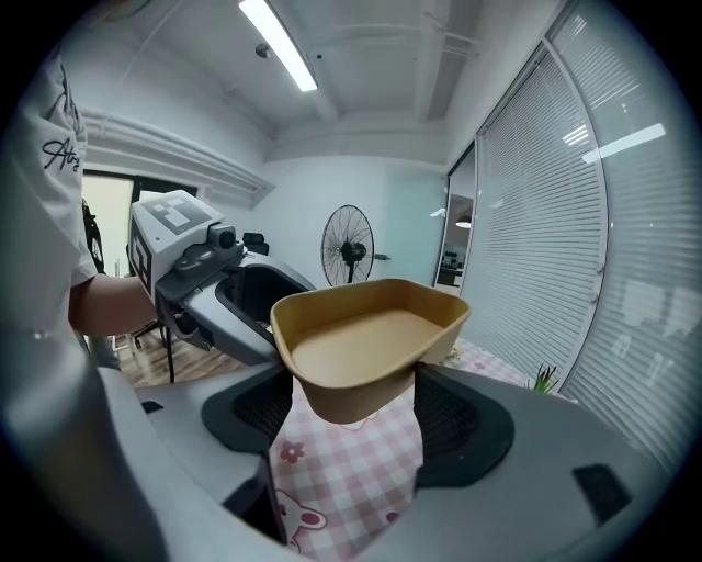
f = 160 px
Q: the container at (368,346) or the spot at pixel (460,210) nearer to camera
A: the container at (368,346)
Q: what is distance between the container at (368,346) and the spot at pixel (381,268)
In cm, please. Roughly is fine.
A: 226 cm
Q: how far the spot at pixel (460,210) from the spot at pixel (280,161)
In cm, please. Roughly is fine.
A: 297 cm
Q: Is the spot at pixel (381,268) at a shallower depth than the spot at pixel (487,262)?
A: no
